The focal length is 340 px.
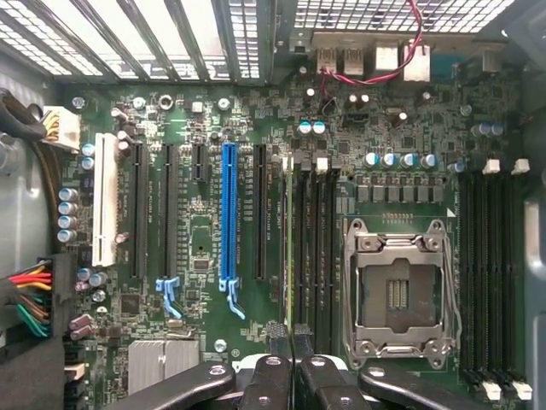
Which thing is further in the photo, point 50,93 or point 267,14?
point 50,93

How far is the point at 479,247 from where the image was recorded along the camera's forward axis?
231 mm

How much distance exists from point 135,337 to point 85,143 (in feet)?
0.453

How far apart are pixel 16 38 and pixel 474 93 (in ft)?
0.942

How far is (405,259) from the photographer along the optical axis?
8.98 inches

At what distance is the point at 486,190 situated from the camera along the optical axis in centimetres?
23.6

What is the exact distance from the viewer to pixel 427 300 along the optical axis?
0.231 m

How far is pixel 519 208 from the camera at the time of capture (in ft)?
0.777

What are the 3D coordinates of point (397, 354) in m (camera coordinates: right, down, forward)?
(0.085, 0.099, 0.227)

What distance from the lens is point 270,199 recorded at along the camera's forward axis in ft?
0.762

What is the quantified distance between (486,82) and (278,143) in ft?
0.517

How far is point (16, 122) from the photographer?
6.87 inches

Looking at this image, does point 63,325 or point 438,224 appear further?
point 438,224

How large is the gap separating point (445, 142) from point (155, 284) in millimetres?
226

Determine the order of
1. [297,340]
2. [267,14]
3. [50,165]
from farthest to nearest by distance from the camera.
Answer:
[50,165]
[267,14]
[297,340]

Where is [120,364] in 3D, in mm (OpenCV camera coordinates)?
(-103, 106, 227)

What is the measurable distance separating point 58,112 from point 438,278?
27.3 centimetres

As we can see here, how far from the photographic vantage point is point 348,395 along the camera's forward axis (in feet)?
0.250

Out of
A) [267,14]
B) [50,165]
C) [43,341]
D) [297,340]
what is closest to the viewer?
[297,340]

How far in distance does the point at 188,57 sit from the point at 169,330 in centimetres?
17.6

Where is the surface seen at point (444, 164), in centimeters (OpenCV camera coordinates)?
(12.2, -3.2, 23.6)

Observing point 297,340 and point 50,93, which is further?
point 50,93

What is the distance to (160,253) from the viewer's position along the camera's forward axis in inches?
8.87
